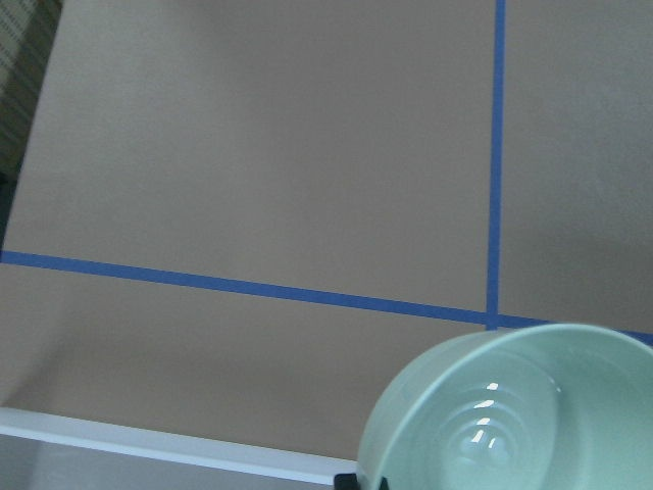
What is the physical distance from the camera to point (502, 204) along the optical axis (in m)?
0.412

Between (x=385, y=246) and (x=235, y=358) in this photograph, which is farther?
(x=385, y=246)

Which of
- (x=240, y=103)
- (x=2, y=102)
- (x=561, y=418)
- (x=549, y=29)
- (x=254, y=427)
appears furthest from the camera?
(x=2, y=102)

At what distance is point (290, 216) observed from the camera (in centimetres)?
39.6

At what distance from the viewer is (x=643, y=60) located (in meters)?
0.453

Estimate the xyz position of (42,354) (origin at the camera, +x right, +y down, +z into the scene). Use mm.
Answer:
(-217, 81, 360)

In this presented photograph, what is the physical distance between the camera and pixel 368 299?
38.7 cm

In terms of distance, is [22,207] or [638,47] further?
[638,47]

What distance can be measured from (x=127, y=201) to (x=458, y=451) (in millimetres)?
315

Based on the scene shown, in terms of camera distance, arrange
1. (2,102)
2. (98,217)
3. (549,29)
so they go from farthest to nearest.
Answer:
(2,102)
(549,29)
(98,217)

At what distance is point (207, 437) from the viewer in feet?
1.171

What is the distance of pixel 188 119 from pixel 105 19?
4.83 inches

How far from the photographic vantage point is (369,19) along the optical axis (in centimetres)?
44.0

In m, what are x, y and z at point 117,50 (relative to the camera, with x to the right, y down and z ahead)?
(-0.184, -0.173, 0.416)

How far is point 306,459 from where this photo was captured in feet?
1.064

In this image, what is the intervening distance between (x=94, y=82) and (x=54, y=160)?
77mm

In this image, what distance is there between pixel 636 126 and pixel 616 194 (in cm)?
7.3

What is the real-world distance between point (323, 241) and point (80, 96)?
24.3cm

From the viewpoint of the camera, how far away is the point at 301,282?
0.386 metres

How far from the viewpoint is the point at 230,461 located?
0.876 feet

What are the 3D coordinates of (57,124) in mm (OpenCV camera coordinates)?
(-227, -104, 399)

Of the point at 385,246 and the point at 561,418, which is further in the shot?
the point at 385,246

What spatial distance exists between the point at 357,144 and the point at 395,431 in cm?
29.1
